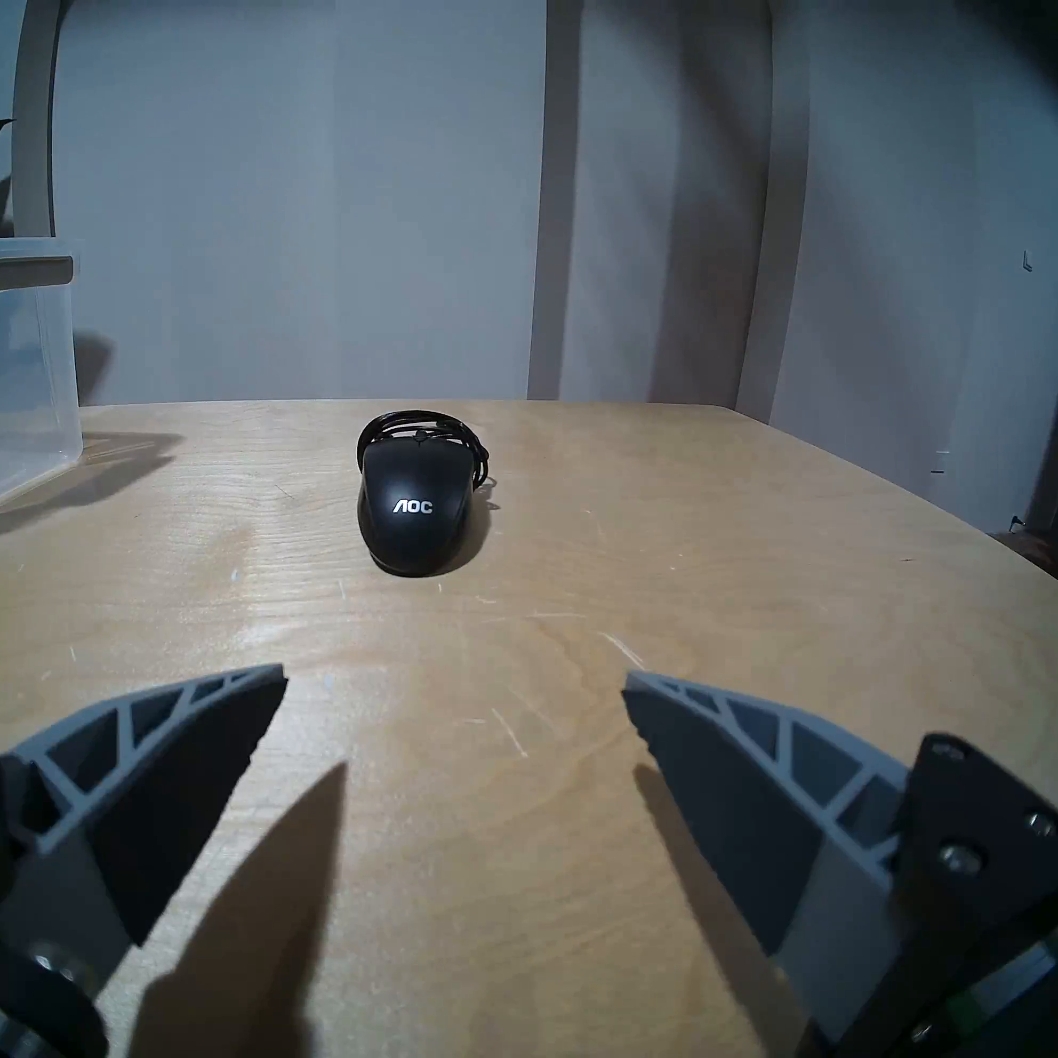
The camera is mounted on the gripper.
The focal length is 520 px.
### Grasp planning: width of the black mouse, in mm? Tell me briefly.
Around 53 millimeters across.

